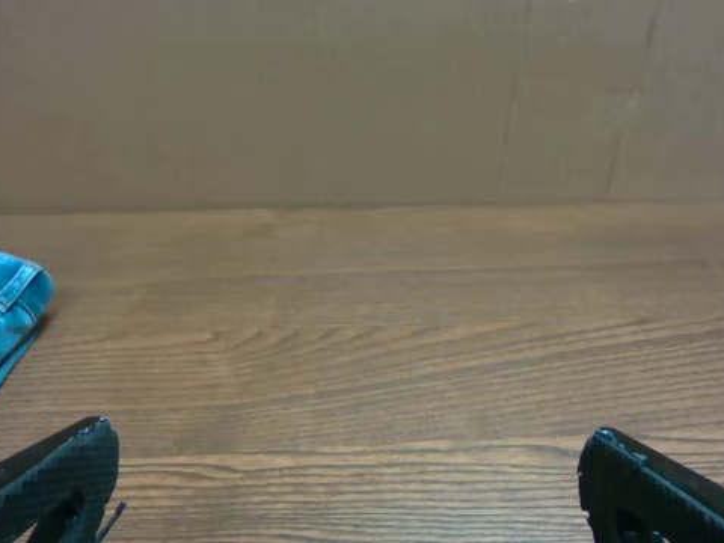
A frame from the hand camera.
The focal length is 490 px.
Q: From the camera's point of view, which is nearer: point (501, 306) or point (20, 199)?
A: point (501, 306)
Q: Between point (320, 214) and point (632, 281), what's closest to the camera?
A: point (632, 281)
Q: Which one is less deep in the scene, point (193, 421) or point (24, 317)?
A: point (193, 421)
